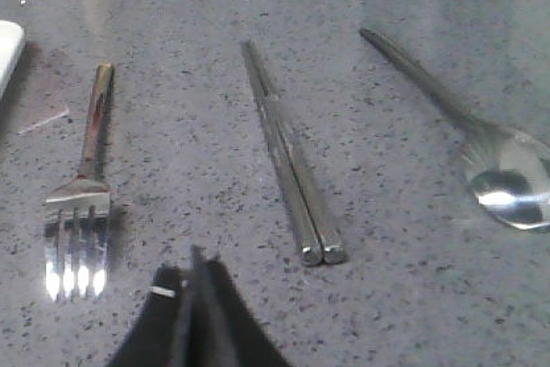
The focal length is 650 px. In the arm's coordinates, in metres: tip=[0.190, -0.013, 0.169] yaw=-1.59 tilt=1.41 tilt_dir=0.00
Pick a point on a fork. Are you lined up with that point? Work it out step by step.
Fork: at (78, 205)
Spot straight below the gripper: below the image
Offset right in the image ≈ -0.052 m
Offset up in the image ≈ 0.121 m
Image right, in the arm's axes = (cos(yaw), sin(yaw)) = (cos(-1.59), sin(-1.59)) = (-0.019, -1.000)
Image up, in the arm's axes = (-sin(yaw), cos(yaw)) = (1.000, -0.019)
Move = offset right × image right + offset up × image up = -0.052 × (-0.019, -1.000) + 0.121 × (1.000, -0.019) = (0.122, 0.050) m
Goal = tip + move = (0.190, -0.013) + (0.122, 0.050) = (0.312, 0.037) m
Distance to move = √(0.122² + 0.050²) = 0.132 m
Lined up (within 0.02 m)? 0.132 ≥ 0.02, so no
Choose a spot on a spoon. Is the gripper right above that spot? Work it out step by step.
Spoon: at (519, 178)
Spot straight below the gripper: below the image
Offset right in the image ≈ 0.111 m
Offset up in the image ≈ 0.113 m
Image right, in the arm's axes = (cos(yaw), sin(yaw)) = (cos(-1.59), sin(-1.59)) = (-0.019, -1.000)
Image up, in the arm's axes = (-sin(yaw), cos(yaw)) = (1.000, -0.019)
Move = offset right × image right + offset up × image up = 0.111 × (-0.019, -1.000) + 0.113 × (1.000, -0.019) = (0.111, -0.113) m
Goal = tip + move = (0.190, -0.013) + (0.111, -0.113) = (0.301, -0.126) m
Distance to move = √(0.111² + (-0.113)²) = 0.158 m
Lined up (within 0.02 m)? 0.158 ≥ 0.02, so no
